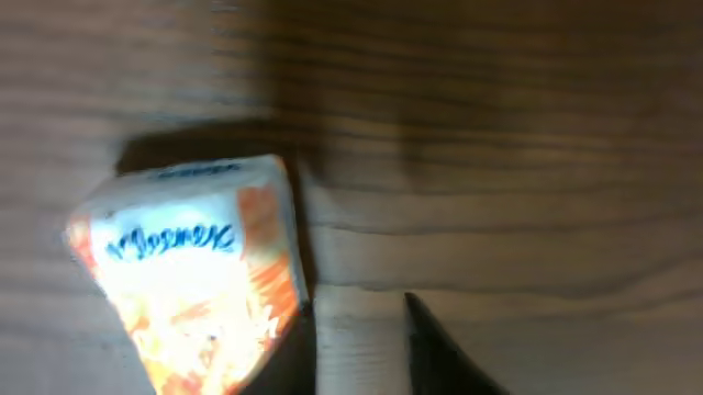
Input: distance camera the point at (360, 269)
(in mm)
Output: About 139 mm.
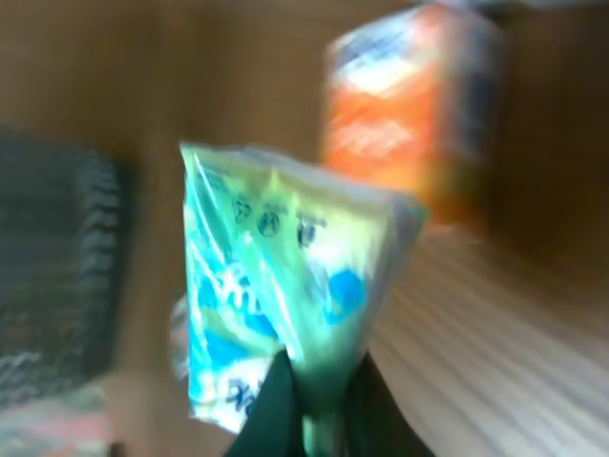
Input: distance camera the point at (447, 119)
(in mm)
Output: About 131 mm.
